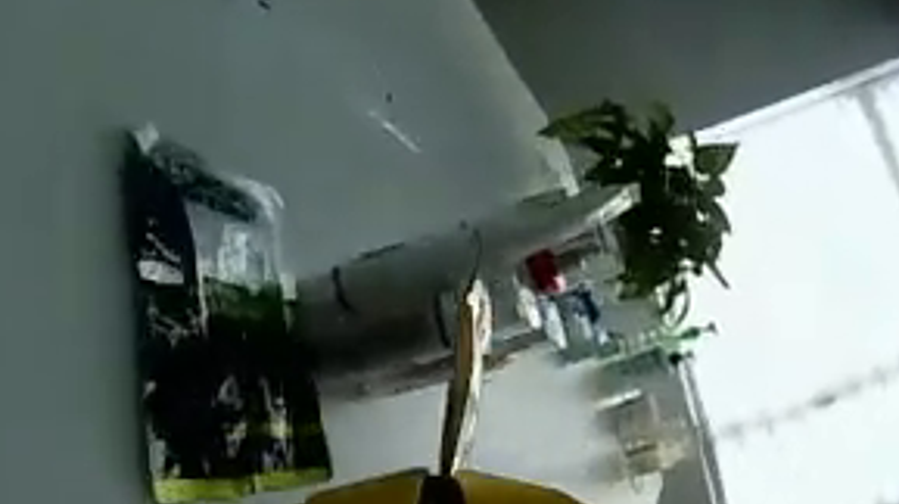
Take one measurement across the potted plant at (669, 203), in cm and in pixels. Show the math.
Actual size ≈ 33.0 cm
Opposite edges: (623, 108), (704, 273)
Apparent size = √((704 − 623)² + (273 − 108)²) = 184 px
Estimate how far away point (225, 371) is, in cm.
25.9
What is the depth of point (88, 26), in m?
0.255
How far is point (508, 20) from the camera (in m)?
2.867
